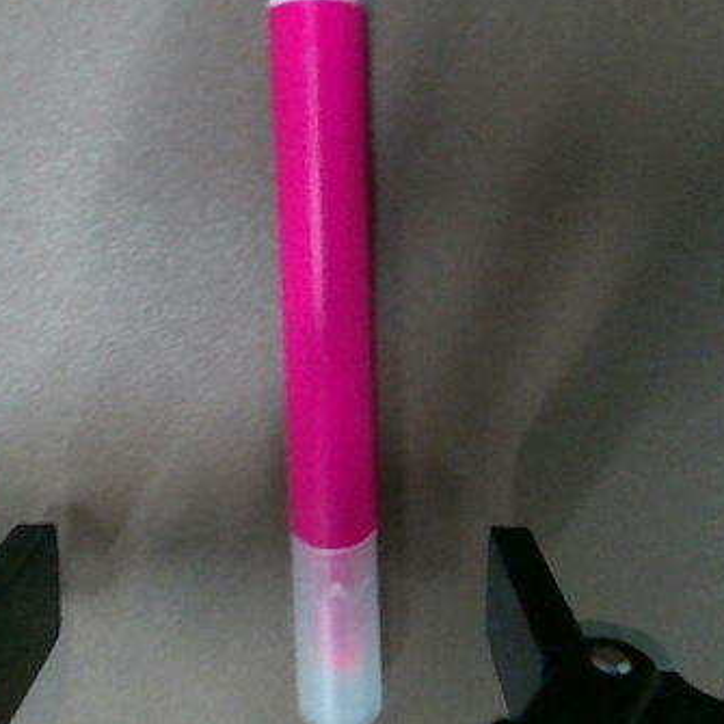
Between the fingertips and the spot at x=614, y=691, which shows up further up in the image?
the fingertips
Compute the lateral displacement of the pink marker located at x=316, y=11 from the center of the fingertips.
0.9 cm right
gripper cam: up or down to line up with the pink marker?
up
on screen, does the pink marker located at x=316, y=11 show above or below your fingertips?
above
